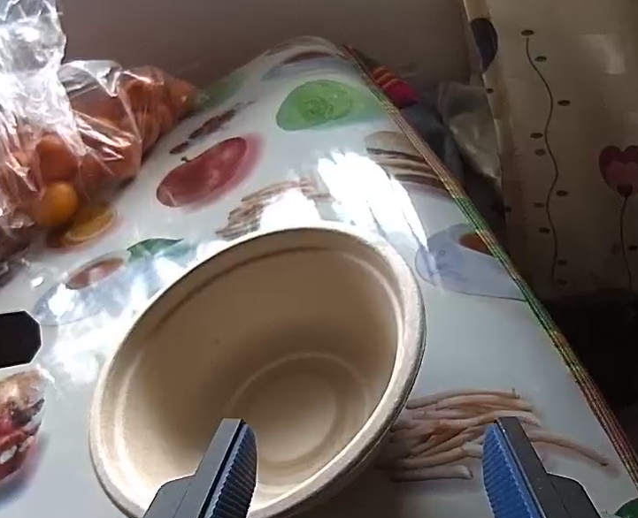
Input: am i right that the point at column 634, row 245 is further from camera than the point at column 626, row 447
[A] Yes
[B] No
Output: A
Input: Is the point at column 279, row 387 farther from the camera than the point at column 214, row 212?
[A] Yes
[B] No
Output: B
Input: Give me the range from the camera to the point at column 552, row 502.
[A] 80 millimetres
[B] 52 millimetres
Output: A
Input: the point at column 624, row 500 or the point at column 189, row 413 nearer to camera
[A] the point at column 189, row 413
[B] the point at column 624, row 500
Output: B
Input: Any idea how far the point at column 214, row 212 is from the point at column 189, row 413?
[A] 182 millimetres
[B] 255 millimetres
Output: A
